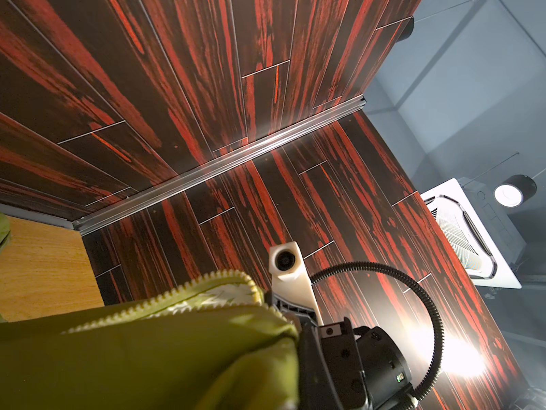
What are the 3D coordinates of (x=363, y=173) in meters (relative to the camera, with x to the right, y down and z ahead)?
(0.307, -0.098, 0.745)

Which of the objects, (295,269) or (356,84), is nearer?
(295,269)

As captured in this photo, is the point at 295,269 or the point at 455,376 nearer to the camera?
the point at 295,269

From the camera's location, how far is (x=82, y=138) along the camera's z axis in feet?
1.422

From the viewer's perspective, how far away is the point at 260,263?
0.667 metres

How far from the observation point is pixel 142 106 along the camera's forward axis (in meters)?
0.429

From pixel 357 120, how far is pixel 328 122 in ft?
0.348

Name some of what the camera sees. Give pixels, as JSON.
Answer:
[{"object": "pale zipper teeth", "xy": [202, 279]}]

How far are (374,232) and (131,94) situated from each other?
67.1cm

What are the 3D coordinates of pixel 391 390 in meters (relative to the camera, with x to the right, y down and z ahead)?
(0.111, 0.162, 0.203)

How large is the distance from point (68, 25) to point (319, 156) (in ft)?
2.009

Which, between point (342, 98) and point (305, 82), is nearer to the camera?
point (305, 82)

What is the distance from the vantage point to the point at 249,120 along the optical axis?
0.620 metres

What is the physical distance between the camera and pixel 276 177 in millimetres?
738

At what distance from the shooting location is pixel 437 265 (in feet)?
2.213

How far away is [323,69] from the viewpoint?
0.567 m

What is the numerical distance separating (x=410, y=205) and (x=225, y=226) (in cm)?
59.4

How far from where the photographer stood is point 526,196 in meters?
1.296
